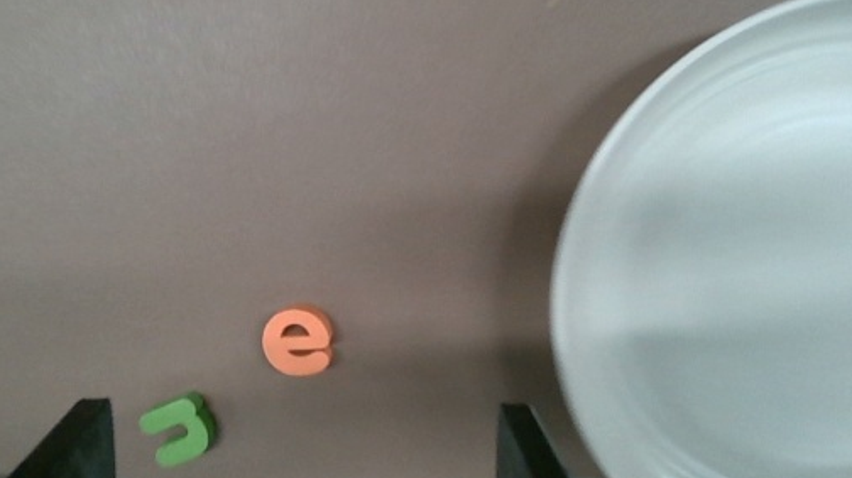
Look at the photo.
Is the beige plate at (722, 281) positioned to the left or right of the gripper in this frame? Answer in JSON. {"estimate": "right"}
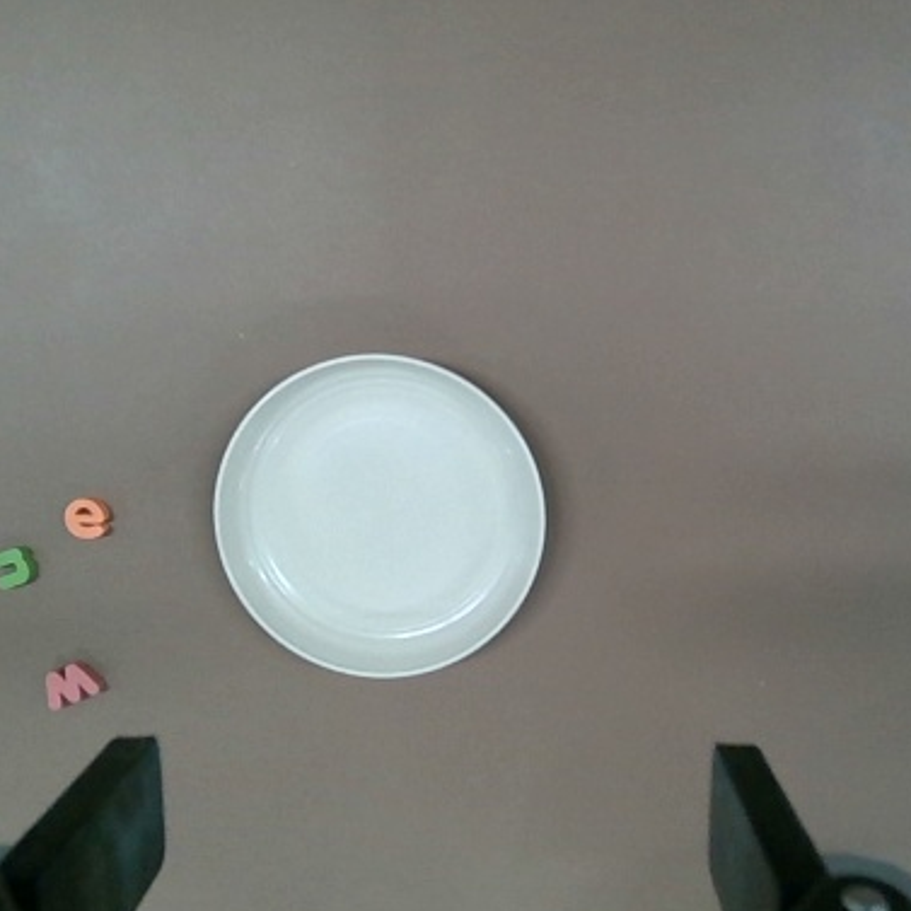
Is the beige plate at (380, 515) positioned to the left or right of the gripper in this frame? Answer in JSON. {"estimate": "left"}
